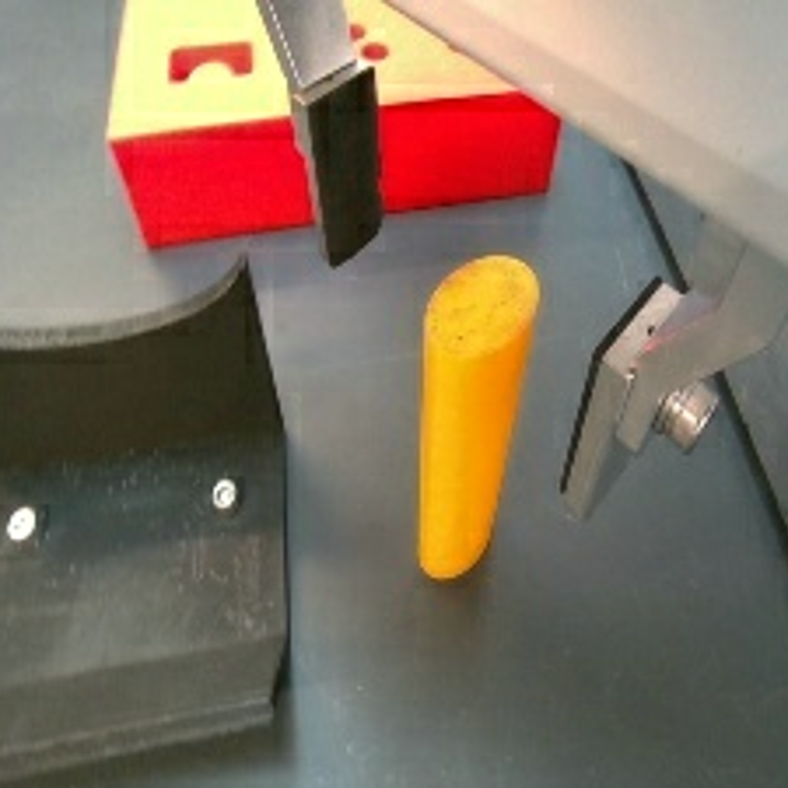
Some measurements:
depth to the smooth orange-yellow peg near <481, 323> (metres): 0.14
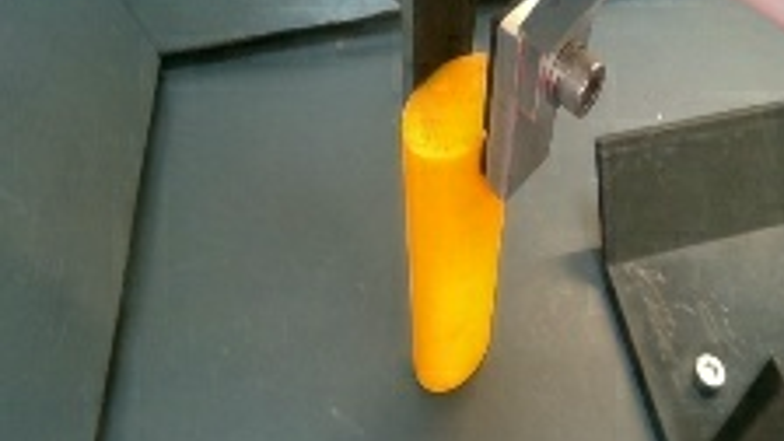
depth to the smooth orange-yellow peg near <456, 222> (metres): 0.16
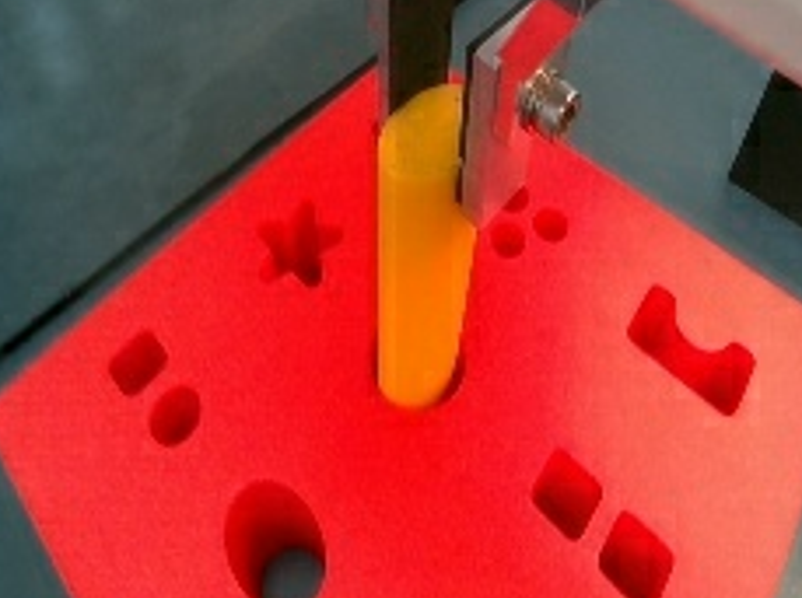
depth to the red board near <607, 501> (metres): 0.18
